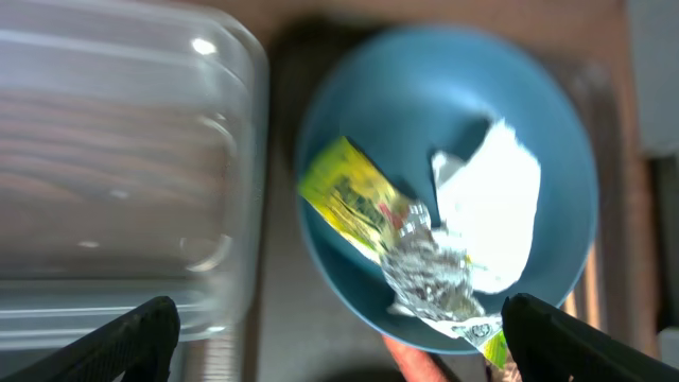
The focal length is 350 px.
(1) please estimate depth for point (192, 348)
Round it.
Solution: That's 0.21 metres.
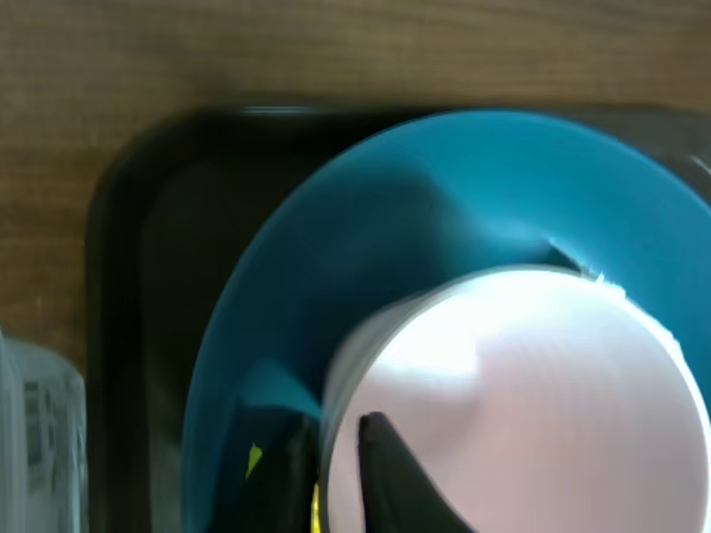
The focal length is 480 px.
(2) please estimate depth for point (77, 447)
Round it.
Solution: That's 0.15 metres.
